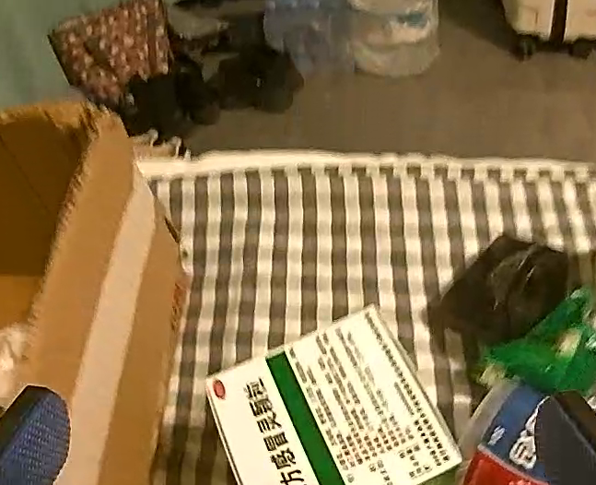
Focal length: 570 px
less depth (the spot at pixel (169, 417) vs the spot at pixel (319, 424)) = spot at pixel (319, 424)
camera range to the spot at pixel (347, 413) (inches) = 7.9
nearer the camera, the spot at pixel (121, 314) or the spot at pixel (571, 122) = spot at pixel (121, 314)
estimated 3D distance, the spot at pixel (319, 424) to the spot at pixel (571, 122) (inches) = 52.1
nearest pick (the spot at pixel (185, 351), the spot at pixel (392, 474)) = spot at pixel (392, 474)
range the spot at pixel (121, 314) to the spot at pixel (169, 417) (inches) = 3.8
